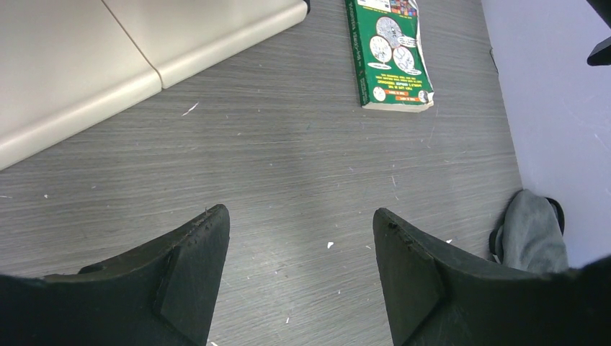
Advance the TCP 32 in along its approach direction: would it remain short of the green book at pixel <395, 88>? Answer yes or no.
no
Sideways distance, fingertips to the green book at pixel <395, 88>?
5.7 in to the right
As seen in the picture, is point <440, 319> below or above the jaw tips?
below
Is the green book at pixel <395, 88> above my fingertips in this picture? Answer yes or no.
yes
